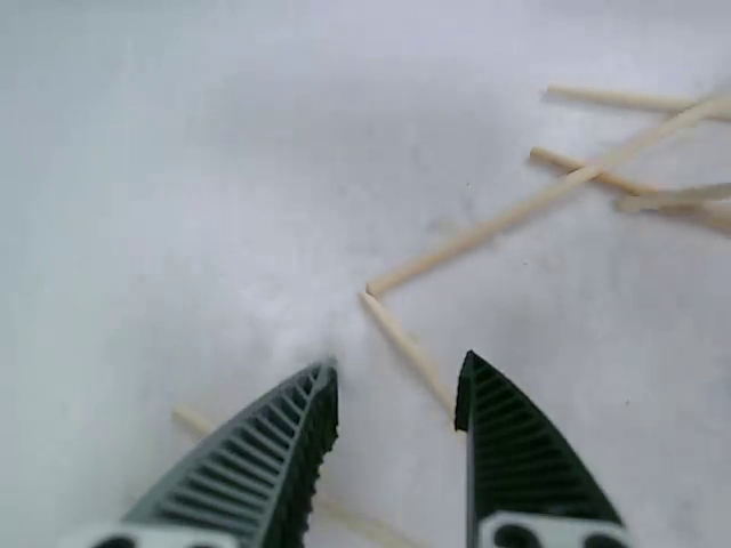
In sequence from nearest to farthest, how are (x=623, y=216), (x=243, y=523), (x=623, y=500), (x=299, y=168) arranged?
(x=243, y=523) < (x=623, y=500) < (x=623, y=216) < (x=299, y=168)

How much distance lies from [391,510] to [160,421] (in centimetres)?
9.4

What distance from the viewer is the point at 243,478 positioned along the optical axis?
8.8 cm

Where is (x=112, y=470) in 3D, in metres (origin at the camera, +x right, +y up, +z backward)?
(-0.095, -0.074, -0.195)

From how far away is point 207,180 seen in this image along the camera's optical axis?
23.7 cm

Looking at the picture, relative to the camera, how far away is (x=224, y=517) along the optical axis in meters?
0.082

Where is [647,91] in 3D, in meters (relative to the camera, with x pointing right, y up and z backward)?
(0.110, 0.071, -0.202)

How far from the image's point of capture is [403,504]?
167 millimetres

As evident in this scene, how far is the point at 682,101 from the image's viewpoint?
0.197 meters

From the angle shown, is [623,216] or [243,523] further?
[623,216]

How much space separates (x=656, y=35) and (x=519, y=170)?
0.269 feet

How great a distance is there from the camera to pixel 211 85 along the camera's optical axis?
261 mm

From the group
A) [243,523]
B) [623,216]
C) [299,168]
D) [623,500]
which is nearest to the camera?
[243,523]

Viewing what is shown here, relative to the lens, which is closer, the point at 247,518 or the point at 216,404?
the point at 247,518

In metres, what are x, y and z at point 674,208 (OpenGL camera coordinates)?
(0.108, 0.023, -0.182)

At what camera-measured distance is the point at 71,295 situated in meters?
0.230

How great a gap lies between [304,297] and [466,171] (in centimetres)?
8.2

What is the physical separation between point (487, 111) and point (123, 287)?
0.173 meters

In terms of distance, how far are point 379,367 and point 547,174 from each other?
0.097 meters

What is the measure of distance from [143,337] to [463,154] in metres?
0.151

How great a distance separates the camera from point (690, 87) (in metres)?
0.198

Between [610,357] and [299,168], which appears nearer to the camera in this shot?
[610,357]

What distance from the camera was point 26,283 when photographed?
0.240 m
